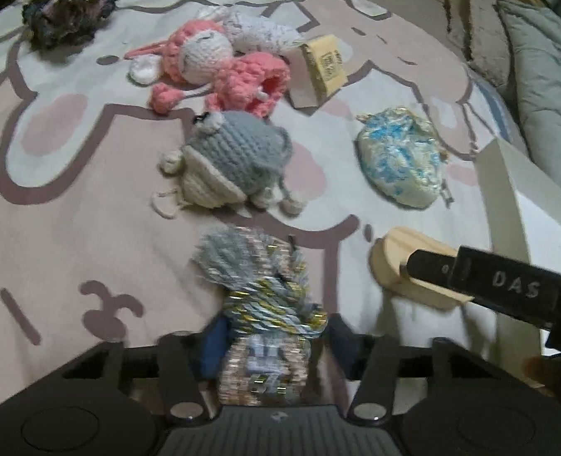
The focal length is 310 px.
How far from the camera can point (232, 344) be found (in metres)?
0.123

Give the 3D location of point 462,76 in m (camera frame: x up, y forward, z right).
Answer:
(0.270, 0.425, 0.314)

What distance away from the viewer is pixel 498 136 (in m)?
0.377

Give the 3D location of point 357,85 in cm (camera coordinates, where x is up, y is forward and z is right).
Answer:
(15.4, 30.2, 8.2)

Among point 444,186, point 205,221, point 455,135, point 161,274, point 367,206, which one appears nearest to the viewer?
point 161,274

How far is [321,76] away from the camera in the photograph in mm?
234

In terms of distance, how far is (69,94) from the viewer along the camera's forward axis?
0.575 ft

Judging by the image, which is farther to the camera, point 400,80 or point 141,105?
point 400,80

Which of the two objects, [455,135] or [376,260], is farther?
[455,135]

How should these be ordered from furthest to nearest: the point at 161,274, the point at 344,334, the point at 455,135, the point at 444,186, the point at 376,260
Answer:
the point at 455,135, the point at 444,186, the point at 376,260, the point at 161,274, the point at 344,334

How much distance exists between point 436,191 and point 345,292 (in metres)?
0.140

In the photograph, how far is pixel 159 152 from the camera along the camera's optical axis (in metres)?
0.182

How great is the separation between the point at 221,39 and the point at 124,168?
0.118 metres

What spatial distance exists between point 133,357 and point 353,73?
0.336 m

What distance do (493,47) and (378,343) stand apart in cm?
85.2

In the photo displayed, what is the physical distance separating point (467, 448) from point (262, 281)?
0.104 meters

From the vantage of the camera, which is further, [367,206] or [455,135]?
[455,135]

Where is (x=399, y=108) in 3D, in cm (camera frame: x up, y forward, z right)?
(11.7, 27.0, 11.5)

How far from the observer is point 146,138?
18.3 centimetres

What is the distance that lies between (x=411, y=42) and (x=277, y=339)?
51.8 cm

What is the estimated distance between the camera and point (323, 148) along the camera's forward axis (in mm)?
238

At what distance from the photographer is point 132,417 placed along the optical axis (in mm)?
52

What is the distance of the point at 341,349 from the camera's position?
114 mm
